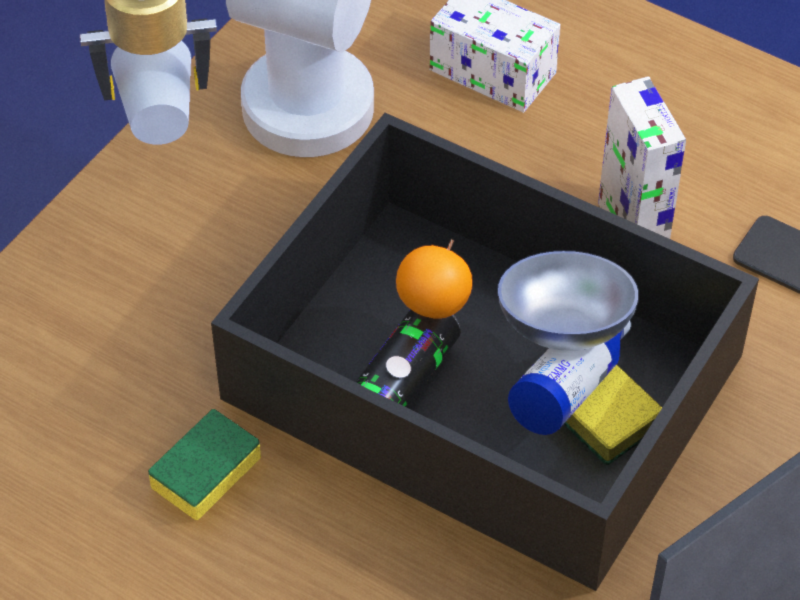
What is the distance between the camera and the cup at 155,92? [cm] Leave out the unit.
173
What is the distance between the camera and the spot at 692,583? [cm] Leave out the unit.
137
What is the distance between the camera and the spot at 463,425? [cm] Leave out the unit.
192
What is the distance between the camera and the coin at 398,367? [cm] Leave out the unit.
189
What is the distance between the camera and the box at 495,49? [cm] Leave out the unit.
212
